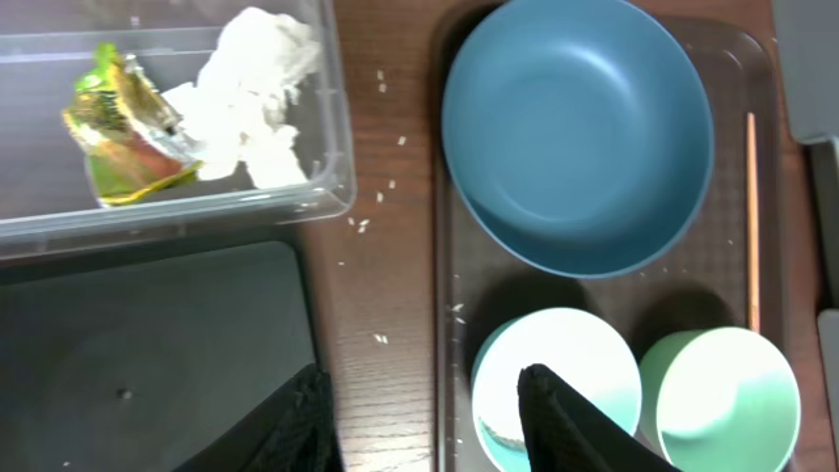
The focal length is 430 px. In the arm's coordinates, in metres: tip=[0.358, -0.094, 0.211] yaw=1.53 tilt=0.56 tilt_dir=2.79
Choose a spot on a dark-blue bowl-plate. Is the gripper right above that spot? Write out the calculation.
Dark-blue bowl-plate: pixel (578, 123)
Going straight down, the gripper lands at: (363, 304)
Error right in the picture: about 0.166 m
Error up in the picture: about 0.143 m
Picture right, in the arm's axes = (cos(yaw), sin(yaw)) = (cos(1.53), sin(1.53)) = (0.041, 0.999)
Picture up, in the arm's axes = (-sin(yaw), cos(yaw)) = (-0.999, 0.041)
Move = error right * picture right + error up * picture up = 0.166 * (0.041, 0.999) + 0.143 * (-0.999, 0.041) = (-0.136, 0.172) m
New position = tip + move = (0.358, -0.094) + (-0.136, 0.172) = (0.222, 0.078) m
Distance to move = sqrt((-0.136)^2 + 0.172^2) = 0.219 m
Lined up (within 0.02 m)? 0.219 >= 0.02, so no
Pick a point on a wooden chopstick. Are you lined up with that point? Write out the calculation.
Wooden chopstick: pixel (750, 117)
Going straight down, the gripper lands at: (363, 304)
Error right in the picture: about 0.332 m
Error up in the picture: about 0.161 m
Picture right, in the arm's axes = (cos(yaw), sin(yaw)) = (cos(1.53), sin(1.53)) = (0.041, 0.999)
Picture up, in the arm's axes = (-sin(yaw), cos(yaw)) = (-0.999, 0.041)
Move = error right * picture right + error up * picture up = 0.332 * (0.041, 0.999) + 0.161 * (-0.999, 0.041) = (-0.147, 0.338) m
New position = tip + move = (0.358, -0.094) + (-0.147, 0.338) = (0.211, 0.244) m
Distance to move = sqrt((-0.147)^2 + 0.338^2) = 0.369 m
Lined up (within 0.02 m)? 0.369 >= 0.02, so no
